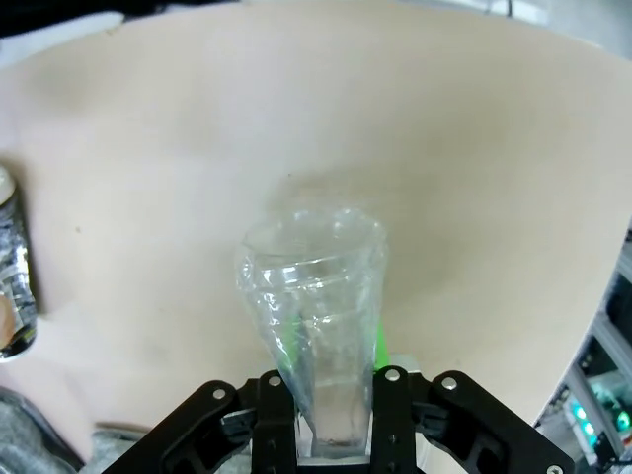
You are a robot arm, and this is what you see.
Prompt: Is the point at 532,281 at a shallower depth than the point at 302,79? True or false?
Response: false

Prompt: Is the point at 219,270 at a shallower depth than the point at 333,293? True or false?
Response: false

Prompt: Find the distance between the point at 532,281 and the point at 268,196. Answer in mm.
Response: 141

Prompt: In this picture, how far from the camera is the point at 66,129 in mm?
Response: 135

Prompt: Can you tell how far the point at 558,122 is from the camera in mm?
Response: 127

Prompt: What's the camera's distance to the point at 268,196 in mm?
Response: 148

Prompt: What's the spatial distance between the point at 66,129 and the point at 558,122 in mm?
Response: 224

